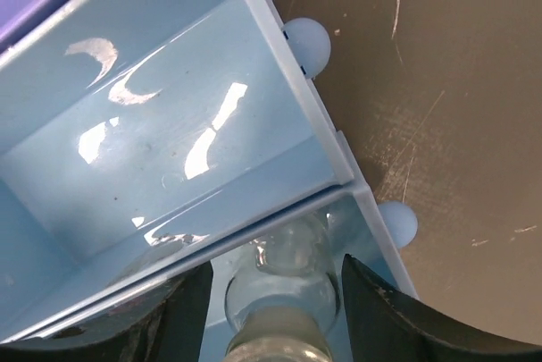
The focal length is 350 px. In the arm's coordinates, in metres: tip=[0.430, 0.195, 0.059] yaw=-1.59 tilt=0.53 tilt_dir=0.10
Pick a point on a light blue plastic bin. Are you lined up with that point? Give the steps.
Light blue plastic bin: pixel (159, 120)
Going straight down, the gripper lands at: (276, 265)
Error right in the image ~ -0.059 m
Error up in the image ~ 0.056 m
Image right, in the arm's axes = (cos(yaw), sin(yaw)) = (cos(-1.59), sin(-1.59)) = (-0.019, -1.000)
Image up, in the arm's axes = (-sin(yaw), cos(yaw)) = (1.000, -0.019)
Move = error right * image right + error up * image up = -0.059 * (-0.019, -1.000) + 0.056 * (1.000, -0.019) = (0.057, 0.058) m
Goal = tip + move = (0.430, 0.195) + (0.057, 0.058) = (0.487, 0.253) m
Length of the move = sqrt(0.057**2 + 0.058**2) = 0.081 m
Lined up (within 0.02 m)? 0.081 >= 0.02, so no
